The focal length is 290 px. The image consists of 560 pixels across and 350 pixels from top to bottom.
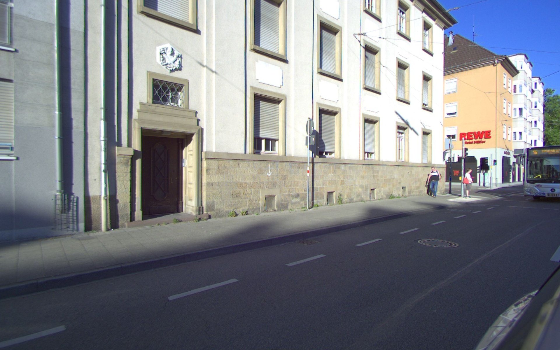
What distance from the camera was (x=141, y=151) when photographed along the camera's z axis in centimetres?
781

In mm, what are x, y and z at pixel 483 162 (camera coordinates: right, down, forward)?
(23032, -1042, 32239)

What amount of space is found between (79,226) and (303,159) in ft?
23.3

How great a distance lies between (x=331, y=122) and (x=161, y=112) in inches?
286

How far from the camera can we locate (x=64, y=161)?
6.05 metres

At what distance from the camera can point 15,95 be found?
5.65m

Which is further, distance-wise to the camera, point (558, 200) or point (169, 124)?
point (558, 200)

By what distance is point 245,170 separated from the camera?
9.14 meters

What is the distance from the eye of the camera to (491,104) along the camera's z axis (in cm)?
3166

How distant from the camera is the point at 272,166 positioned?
985cm

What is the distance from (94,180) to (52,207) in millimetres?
923

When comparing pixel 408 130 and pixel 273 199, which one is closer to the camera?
pixel 273 199

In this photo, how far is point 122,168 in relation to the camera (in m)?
6.84

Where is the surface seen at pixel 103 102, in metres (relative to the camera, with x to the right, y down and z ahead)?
(-3.91, -1.51, 6.54)

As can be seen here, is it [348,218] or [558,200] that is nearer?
[348,218]

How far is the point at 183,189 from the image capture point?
861 centimetres

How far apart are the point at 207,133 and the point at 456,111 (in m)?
37.4

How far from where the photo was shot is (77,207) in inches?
245

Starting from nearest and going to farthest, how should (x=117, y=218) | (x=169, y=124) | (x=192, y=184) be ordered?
1. (x=117, y=218)
2. (x=169, y=124)
3. (x=192, y=184)

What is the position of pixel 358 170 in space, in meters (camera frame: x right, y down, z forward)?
(3.70, -0.07, 13.11)

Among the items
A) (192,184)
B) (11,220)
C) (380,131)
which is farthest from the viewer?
(380,131)

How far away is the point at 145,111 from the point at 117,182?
1.81m

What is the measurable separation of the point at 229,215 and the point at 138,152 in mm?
3068
